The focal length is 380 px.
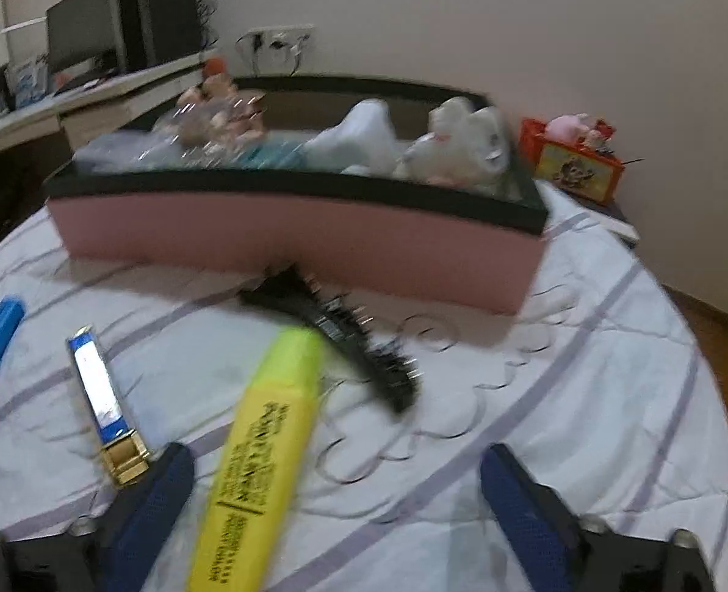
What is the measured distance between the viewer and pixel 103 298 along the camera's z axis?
0.551 feet

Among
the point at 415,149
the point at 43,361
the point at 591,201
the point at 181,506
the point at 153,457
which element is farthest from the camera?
the point at 591,201

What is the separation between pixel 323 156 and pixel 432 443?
0.17m

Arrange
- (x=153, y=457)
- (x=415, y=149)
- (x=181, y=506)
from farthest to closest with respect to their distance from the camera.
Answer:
(x=415, y=149), (x=153, y=457), (x=181, y=506)

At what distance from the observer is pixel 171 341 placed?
151 mm

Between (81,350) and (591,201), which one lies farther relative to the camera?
(591,201)

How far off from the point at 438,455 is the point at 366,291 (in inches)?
3.39

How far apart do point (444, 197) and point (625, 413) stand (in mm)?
123

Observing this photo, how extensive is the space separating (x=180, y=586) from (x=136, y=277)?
160 millimetres

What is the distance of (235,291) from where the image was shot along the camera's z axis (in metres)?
0.18

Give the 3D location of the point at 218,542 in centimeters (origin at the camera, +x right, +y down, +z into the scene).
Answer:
(-4.1, 7.0, 8.5)

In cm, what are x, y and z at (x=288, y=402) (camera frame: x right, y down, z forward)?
(-2.5, 3.5, 12.1)

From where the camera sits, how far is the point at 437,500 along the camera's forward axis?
108 mm

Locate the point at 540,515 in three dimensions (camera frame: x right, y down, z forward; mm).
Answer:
(42, 48, 69)

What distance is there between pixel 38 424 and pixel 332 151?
8.17 inches

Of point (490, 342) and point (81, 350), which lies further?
point (490, 342)

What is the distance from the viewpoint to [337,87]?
325 mm

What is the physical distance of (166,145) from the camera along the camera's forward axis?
0.17m

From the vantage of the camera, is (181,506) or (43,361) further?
(43,361)

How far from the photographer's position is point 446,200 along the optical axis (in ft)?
0.48

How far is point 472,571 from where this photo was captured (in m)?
0.09

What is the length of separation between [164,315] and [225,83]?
0.17 metres

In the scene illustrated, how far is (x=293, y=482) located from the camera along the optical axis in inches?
4.23
